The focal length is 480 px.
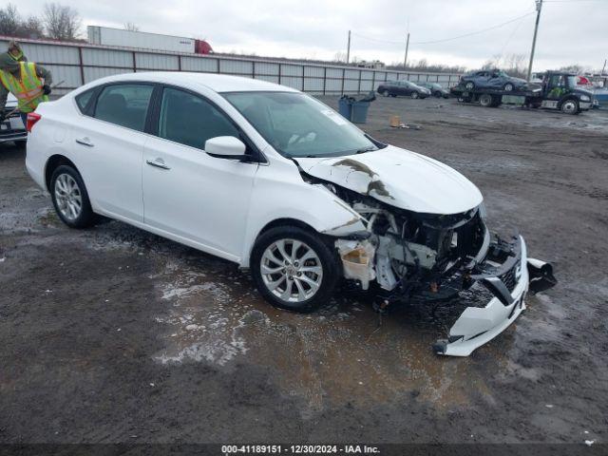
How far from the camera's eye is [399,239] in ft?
11.4

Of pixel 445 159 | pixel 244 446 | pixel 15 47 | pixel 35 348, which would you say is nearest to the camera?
pixel 244 446

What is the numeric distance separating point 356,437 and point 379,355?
82cm

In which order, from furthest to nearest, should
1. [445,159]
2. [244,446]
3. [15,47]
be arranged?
[445,159], [15,47], [244,446]

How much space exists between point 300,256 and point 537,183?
7205 mm

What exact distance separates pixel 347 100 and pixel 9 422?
15927 millimetres

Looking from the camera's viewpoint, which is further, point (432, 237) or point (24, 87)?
point (24, 87)

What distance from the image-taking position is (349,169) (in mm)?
3547

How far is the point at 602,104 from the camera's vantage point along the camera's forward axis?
106 ft

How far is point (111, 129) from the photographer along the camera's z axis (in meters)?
4.64

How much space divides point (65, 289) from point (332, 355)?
235 centimetres

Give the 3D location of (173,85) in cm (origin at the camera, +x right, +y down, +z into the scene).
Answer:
(-117, -127, 435)

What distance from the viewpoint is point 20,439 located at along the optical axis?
246cm

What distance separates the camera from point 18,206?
616cm

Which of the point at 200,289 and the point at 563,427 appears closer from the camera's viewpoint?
the point at 563,427

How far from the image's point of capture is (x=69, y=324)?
3.53 meters

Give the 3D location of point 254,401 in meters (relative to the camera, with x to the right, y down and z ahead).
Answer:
(-0.29, 1.01, 2.83)

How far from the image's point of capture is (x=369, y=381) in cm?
307

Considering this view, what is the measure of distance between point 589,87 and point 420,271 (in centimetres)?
3726

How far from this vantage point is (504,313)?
3316 mm

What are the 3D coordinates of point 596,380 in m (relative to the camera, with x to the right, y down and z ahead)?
(1.92, 1.00, 3.18)

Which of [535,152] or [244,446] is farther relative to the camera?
[535,152]

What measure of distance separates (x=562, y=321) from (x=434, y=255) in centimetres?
145
